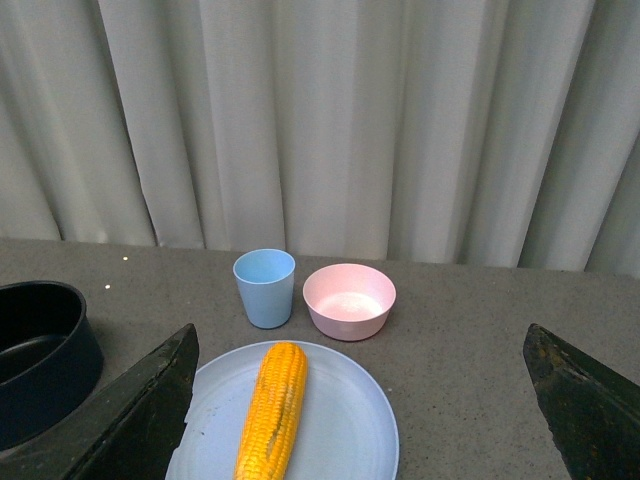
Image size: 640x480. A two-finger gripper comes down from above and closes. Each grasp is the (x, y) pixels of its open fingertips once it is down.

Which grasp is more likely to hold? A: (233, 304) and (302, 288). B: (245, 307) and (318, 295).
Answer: A

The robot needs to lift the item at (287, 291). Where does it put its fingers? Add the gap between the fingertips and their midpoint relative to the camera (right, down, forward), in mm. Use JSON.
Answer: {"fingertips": [[234, 304], [303, 291]], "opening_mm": 86, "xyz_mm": [-62, 65, 490]}

